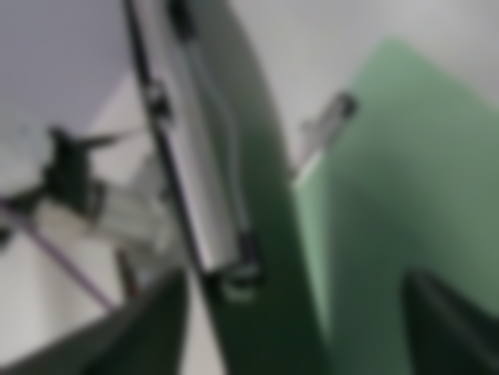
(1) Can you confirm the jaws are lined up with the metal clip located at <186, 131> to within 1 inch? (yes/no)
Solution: No
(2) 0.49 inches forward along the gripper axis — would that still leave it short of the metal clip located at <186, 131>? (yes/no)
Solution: Yes
